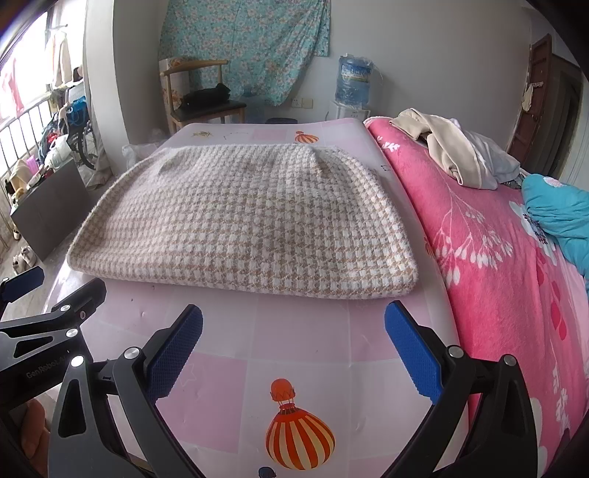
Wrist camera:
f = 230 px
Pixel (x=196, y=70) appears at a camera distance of 50.2 inches.
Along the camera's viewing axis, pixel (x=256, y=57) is 50.2 inches out.
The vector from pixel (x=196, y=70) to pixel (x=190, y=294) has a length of 73.8 inches.
